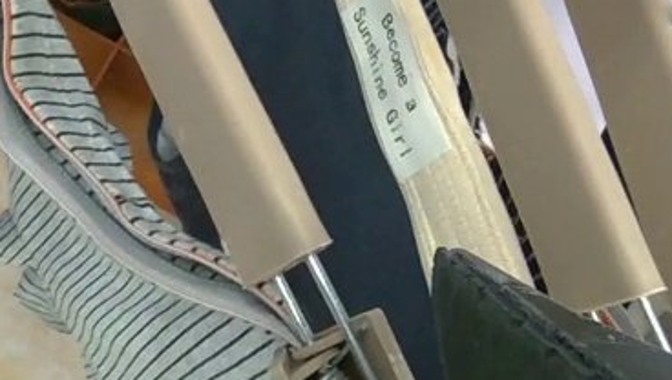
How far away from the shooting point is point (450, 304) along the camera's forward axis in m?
0.145

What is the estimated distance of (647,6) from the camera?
0.785ft

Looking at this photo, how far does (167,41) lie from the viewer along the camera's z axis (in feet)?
0.594

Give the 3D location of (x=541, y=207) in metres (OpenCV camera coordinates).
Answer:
(0.051, 0.004, 0.215)

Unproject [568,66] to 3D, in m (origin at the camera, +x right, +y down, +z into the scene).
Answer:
(0.058, -0.032, 0.215)

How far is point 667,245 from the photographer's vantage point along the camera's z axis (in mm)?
231

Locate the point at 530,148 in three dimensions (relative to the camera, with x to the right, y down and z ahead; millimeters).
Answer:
(49, -11, 215)

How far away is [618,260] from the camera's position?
205 millimetres

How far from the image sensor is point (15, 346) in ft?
1.831

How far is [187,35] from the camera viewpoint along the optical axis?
7.01 inches

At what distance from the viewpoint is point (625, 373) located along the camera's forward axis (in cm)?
9.5

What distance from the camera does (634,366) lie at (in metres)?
0.099
